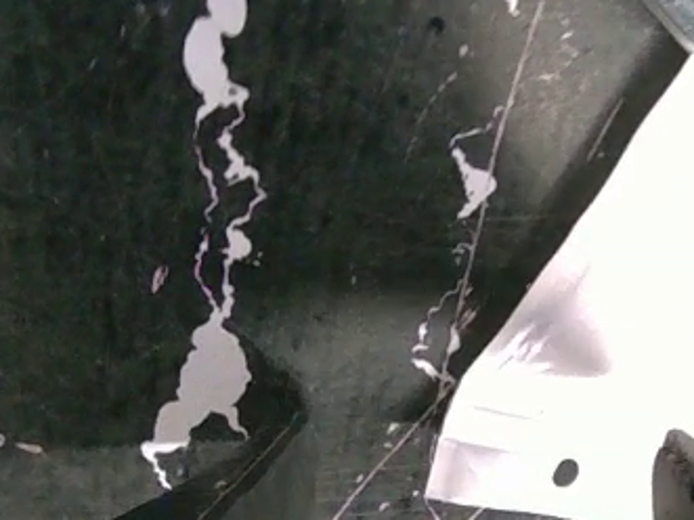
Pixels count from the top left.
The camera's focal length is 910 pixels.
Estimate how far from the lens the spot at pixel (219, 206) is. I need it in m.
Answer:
around 0.128 m
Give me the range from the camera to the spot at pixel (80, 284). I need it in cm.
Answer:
around 13.2 cm
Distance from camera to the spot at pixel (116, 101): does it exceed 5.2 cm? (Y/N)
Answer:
Y
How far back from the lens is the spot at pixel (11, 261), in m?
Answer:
around 0.128 m
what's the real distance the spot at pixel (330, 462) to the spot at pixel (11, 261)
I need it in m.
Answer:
around 0.063 m
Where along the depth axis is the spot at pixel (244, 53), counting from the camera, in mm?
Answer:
around 117 mm
